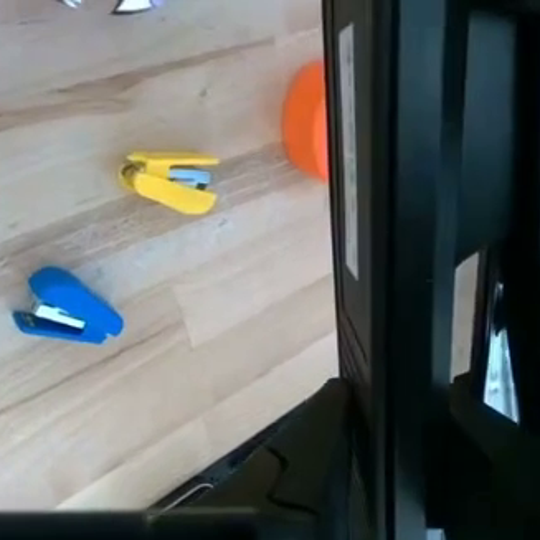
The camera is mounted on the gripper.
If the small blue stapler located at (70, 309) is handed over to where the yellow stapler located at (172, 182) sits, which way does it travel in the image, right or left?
right
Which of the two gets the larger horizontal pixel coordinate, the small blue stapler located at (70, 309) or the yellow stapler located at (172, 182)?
the yellow stapler
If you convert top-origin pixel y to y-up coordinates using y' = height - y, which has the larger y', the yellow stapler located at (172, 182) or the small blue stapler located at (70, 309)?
the yellow stapler
